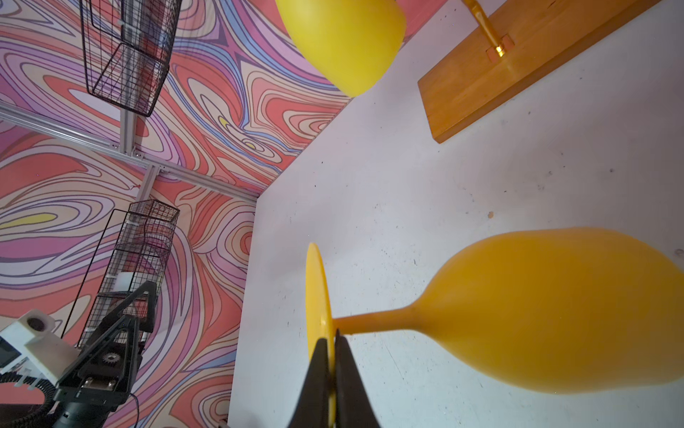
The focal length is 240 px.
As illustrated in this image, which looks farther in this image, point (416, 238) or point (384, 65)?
point (416, 238)

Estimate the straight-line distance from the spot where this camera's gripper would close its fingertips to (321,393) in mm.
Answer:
29

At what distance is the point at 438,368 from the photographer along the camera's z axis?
278 mm

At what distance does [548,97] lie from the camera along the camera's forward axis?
0.261m

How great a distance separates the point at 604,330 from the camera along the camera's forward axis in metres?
0.099

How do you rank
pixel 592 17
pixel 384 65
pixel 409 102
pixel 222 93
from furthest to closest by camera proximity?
pixel 222 93
pixel 409 102
pixel 592 17
pixel 384 65

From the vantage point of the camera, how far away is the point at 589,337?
0.099m

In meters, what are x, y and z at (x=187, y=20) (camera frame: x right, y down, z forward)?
(-0.293, -0.379, 0.501)

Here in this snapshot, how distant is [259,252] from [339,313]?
18.90 inches

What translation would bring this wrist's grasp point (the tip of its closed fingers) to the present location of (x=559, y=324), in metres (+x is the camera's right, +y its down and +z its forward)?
(0.098, -0.007, 0.005)

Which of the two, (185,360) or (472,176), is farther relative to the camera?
(185,360)

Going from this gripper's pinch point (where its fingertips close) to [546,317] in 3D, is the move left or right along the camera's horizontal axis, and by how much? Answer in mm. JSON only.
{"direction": "right", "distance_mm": 93}

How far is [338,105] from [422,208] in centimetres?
42.6

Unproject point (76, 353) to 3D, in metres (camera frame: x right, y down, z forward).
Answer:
(-0.312, 0.164, 0.297)

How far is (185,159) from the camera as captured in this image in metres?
0.864

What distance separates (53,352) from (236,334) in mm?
627

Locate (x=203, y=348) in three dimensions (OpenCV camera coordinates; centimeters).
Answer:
(-40.2, 41.0, 77.6)

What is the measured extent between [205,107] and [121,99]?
19.1cm

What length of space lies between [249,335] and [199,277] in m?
0.280

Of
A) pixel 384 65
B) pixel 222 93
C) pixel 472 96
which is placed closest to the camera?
pixel 384 65

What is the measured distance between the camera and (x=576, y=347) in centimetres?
10.0

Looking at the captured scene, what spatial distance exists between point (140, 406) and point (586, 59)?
1.075 m

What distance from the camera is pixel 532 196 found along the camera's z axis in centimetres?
25.0

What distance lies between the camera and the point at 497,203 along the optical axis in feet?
0.902

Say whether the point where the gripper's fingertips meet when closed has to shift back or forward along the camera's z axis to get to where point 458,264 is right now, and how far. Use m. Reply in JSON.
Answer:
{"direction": "forward", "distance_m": 0.033}

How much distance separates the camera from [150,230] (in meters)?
0.776

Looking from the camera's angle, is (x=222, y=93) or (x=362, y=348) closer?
(x=362, y=348)
